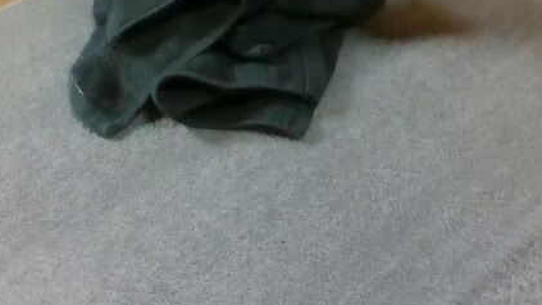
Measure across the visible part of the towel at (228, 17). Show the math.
Real span ~ 20.9 cm
Endpoints: (95, 17), (366, 19)
Span in pixels = sqrt((366 - 95)**2 + (19 - 17)**2) = 271 px
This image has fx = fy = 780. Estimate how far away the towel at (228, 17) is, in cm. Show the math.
Depth = focal length * real span / span in pixels = 780 * 20.9 / 271 = 60.2 cm
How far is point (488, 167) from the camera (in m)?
0.532
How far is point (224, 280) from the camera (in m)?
0.468
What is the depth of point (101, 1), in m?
0.595
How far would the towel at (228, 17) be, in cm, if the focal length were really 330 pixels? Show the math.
Depth = focal length * real span / span in pixels = 330 * 20.9 / 271 = 25.5 cm
